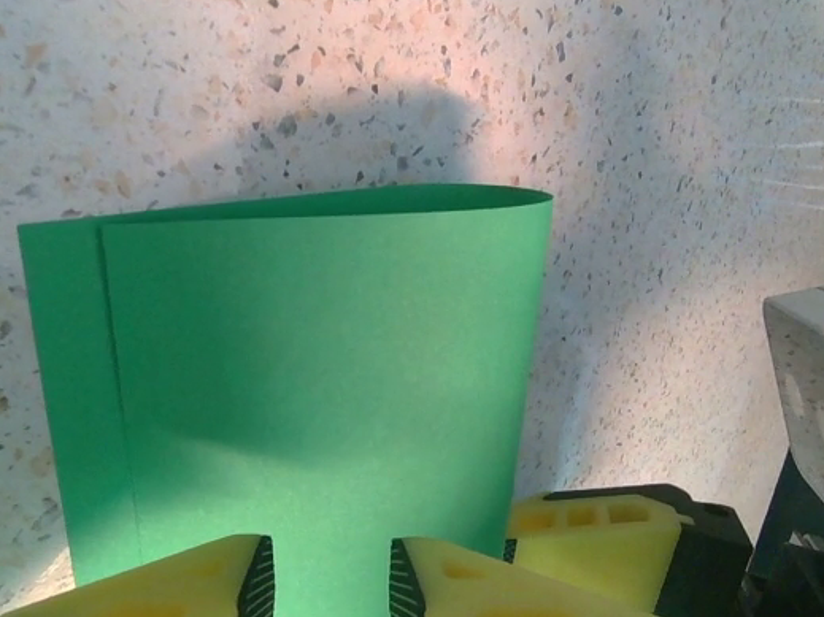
Q1. how much further does the gripper need to advance to be level with the green sheet at <297, 370>
(in cm) Round it. Return JSON.
A1. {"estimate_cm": 2}

Q2. How far is the green sheet at <297, 370> from the tool's pointing line, up or down, in the wrist camera image? (in cm) Round it. Return JSON. Use signs: + is down.
A2. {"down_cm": -2}

